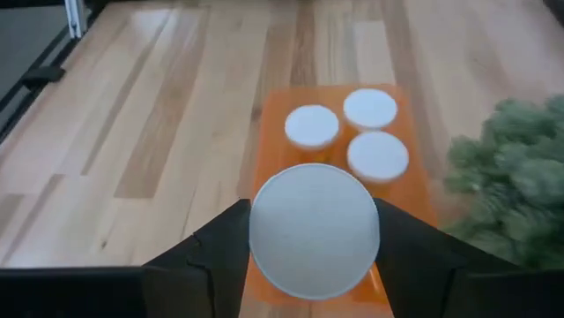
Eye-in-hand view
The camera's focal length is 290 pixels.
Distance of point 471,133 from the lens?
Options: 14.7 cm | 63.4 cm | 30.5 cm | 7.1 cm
30.5 cm
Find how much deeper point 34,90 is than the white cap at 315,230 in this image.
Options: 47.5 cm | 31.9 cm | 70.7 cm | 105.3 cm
31.9 cm
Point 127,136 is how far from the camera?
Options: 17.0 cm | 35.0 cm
35.0 cm
